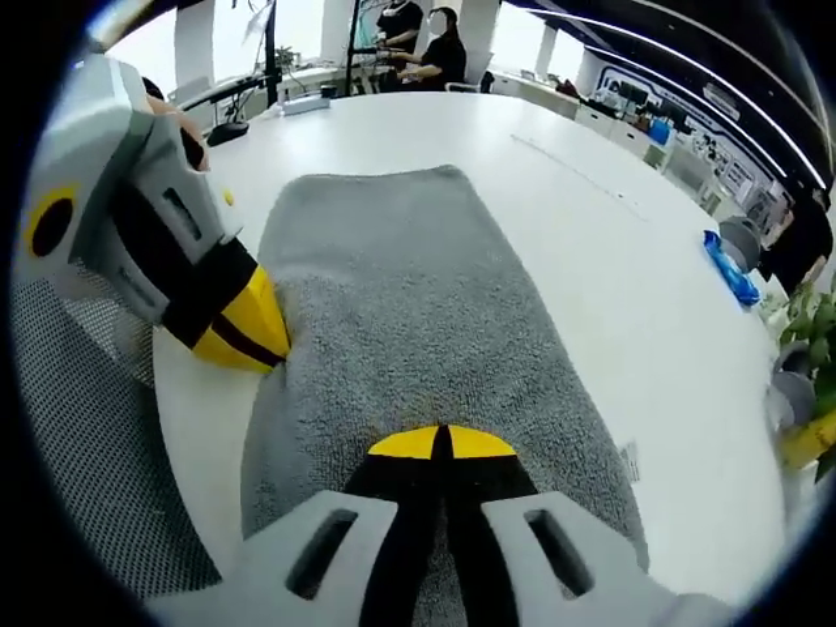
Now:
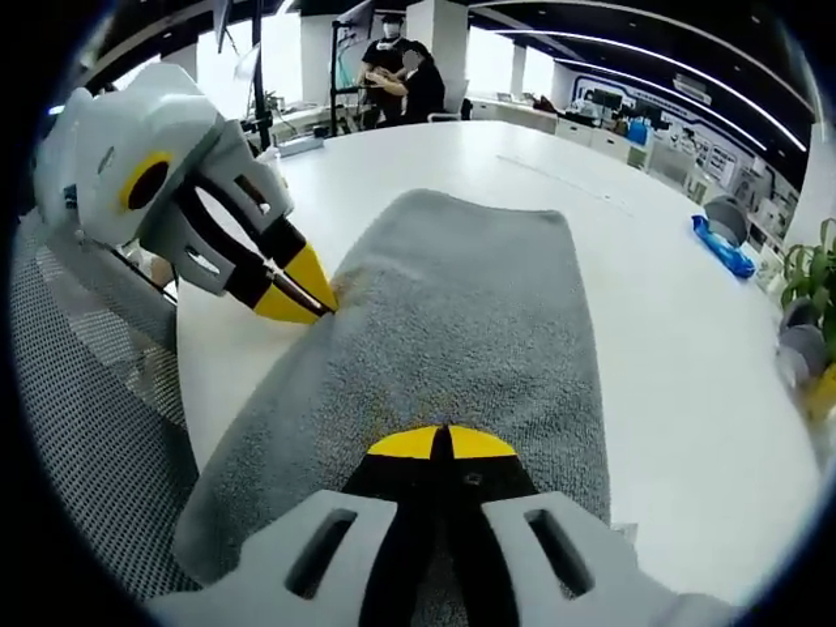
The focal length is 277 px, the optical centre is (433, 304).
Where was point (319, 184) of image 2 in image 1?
[320, 148]
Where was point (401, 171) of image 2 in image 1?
[408, 141]
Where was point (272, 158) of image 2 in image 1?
[275, 117]
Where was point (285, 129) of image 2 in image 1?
[295, 86]
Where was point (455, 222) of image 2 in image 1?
[455, 205]
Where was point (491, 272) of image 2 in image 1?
[485, 267]
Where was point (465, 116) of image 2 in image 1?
[485, 89]
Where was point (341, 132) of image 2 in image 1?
[355, 92]
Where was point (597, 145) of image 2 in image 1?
[616, 137]
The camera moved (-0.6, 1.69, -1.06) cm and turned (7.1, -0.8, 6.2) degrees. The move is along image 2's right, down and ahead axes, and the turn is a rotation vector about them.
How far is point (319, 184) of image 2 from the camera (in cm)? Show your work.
In image 1: (320, 148)
Lens distortion: too large to triangulate
Depth ≈ 35.3 cm
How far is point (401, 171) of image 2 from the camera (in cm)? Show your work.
In image 1: (408, 141)
Lens distortion: too large to triangulate
Depth ≈ 38.6 cm
